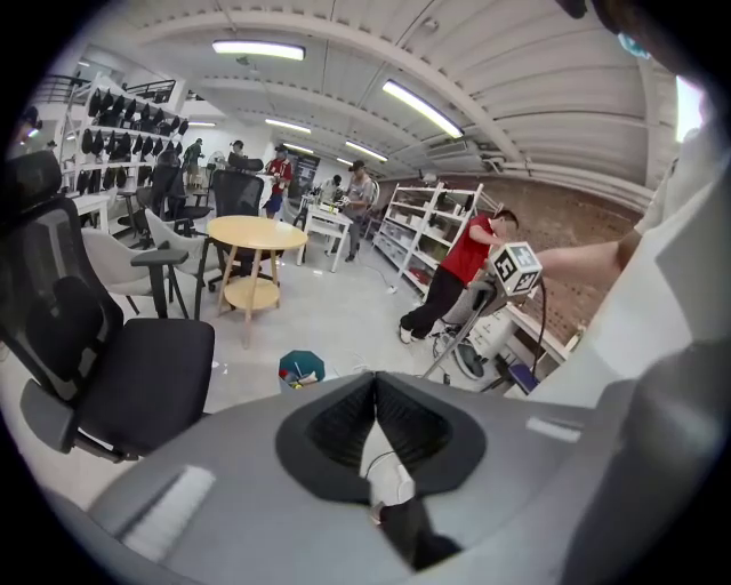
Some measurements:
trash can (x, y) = (300, 369)
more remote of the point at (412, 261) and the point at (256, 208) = point at (412, 261)
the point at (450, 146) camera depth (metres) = 2.28
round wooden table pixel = (257, 233)
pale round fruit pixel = Not in frame
